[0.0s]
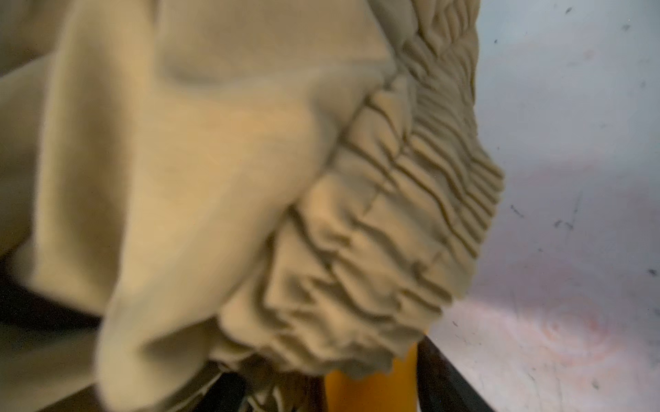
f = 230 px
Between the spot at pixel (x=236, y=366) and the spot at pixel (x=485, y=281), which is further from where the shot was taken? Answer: the spot at pixel (x=485, y=281)
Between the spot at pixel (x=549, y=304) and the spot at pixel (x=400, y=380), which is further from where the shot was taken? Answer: the spot at pixel (x=549, y=304)
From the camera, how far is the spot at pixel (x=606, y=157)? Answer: 14.3 centimeters
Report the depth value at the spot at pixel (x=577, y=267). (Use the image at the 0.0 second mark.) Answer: 13.8 centimeters
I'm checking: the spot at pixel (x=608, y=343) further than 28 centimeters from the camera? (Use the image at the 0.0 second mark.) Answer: no
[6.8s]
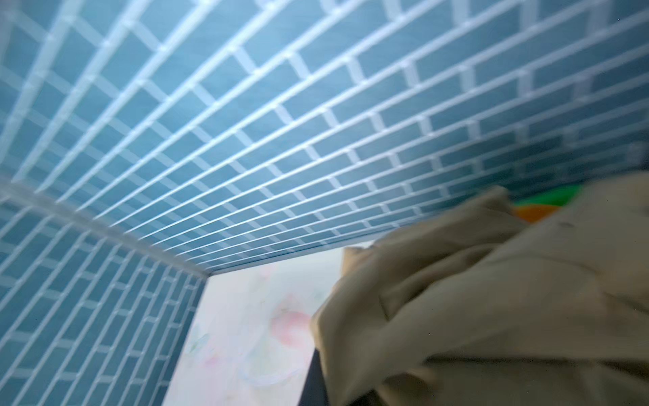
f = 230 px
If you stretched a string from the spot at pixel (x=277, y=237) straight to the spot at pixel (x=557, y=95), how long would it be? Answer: 61.9 centimeters
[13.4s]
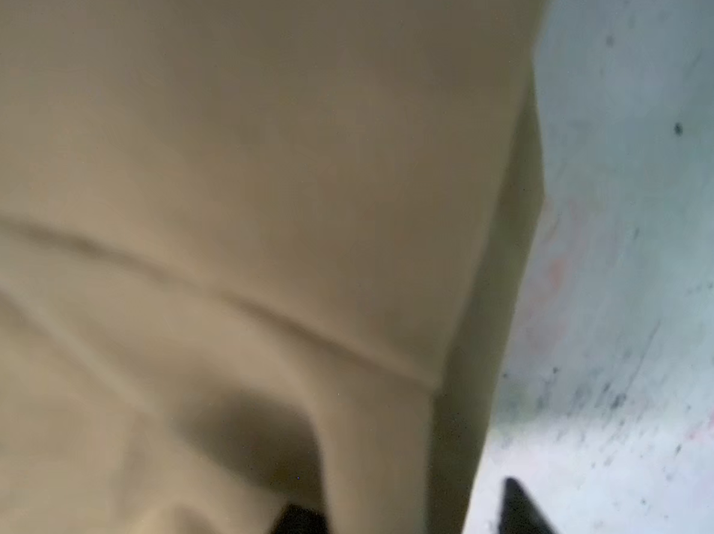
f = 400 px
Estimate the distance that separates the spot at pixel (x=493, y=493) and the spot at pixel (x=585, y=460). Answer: 2.9 centimeters
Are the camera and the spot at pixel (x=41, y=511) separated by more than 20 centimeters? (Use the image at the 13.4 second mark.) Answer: no
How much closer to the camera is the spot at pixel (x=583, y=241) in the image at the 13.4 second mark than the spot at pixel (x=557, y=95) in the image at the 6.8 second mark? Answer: 19.0 centimeters
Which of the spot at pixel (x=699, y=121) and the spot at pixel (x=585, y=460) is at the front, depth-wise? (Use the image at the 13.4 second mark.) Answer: the spot at pixel (x=699, y=121)
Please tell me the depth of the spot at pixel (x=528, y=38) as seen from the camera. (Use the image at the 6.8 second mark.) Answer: 25.1 centimeters
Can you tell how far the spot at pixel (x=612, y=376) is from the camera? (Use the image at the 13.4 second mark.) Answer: 10.8 centimeters
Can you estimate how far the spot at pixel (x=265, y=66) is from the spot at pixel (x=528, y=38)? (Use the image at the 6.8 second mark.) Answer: 31.2 centimeters
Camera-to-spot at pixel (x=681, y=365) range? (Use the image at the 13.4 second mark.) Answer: 10.8 centimeters
